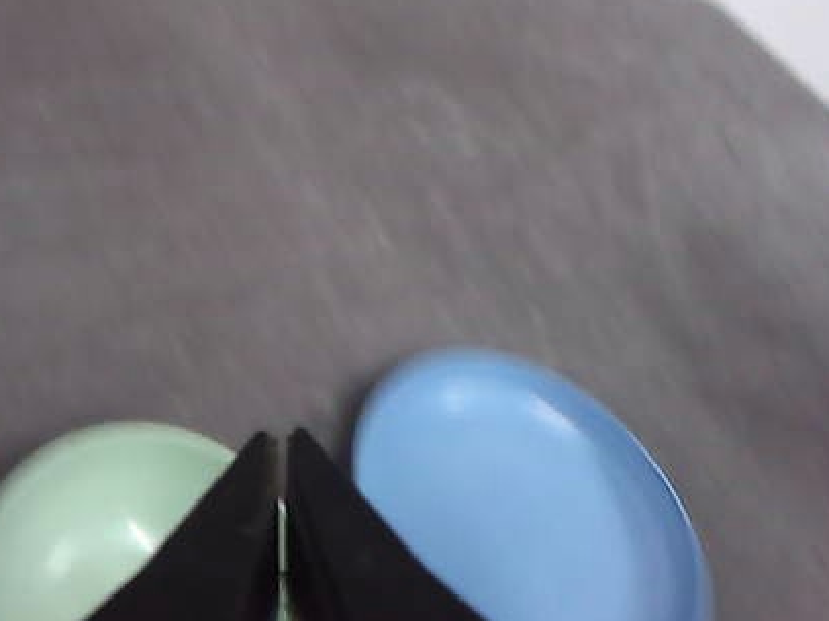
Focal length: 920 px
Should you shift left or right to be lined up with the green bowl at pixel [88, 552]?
Left.
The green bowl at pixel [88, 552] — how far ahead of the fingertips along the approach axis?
0.226 m.
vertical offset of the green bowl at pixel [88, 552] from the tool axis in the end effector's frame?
Down 0.200 m.
